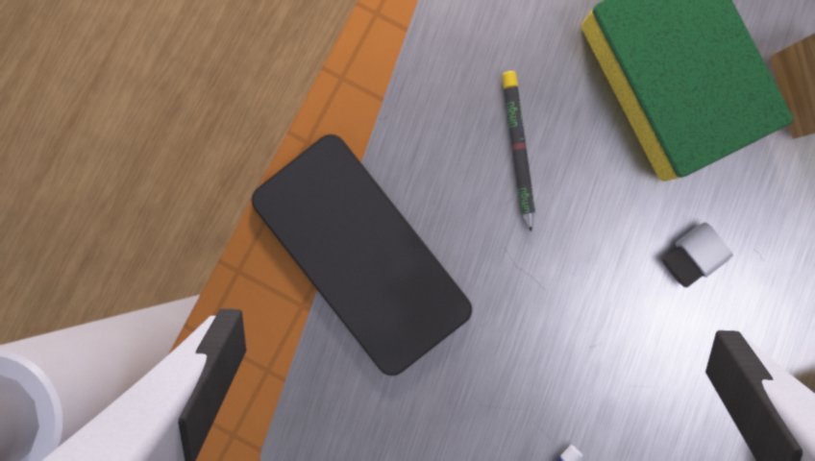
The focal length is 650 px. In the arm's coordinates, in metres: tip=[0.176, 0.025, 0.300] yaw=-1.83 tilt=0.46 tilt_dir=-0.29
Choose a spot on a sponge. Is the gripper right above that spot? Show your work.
Sponge: pixel (685, 79)
Spot straight below the gripper: (441, 274)
Offset right in the image ≈ 0.138 m
Offset up in the image ≈ 0.121 m
Image right, in the arm's axes = (cos(yaw), sin(yaw)) = (cos(-1.83), sin(-1.83)) = (-0.256, -0.967)
Image up, in the arm's axes = (-sin(yaw), cos(yaw)) = (0.967, -0.256)
Move = offset right · image right + offset up · image up = 0.138 · (-0.256, -0.967) + 0.121 · (0.967, -0.256) = (0.082, -0.164) m
Target = tip + move = (0.176, 0.025) + (0.082, -0.164) = (0.258, -0.139) m
Length of the move = √(0.082² + (-0.164)²) = 0.183 m
Lined up (within 0.02 m)? 0.183 ≥ 0.02, so no
